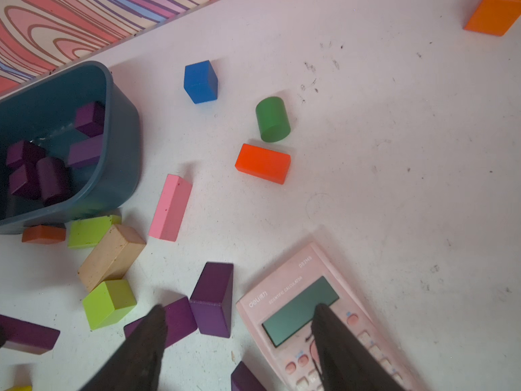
Q1. Starting from the middle of the photo, should the arm slide right or left to avoid the pink bar located at x=174, y=198?
A: left
B: right
A1. B

Q2. Which way should a wrist camera swing, right or left, to re-center its view from the pink calculator located at x=277, y=305 to the pink bar located at x=174, y=198?
A: right
B: left
A2. B

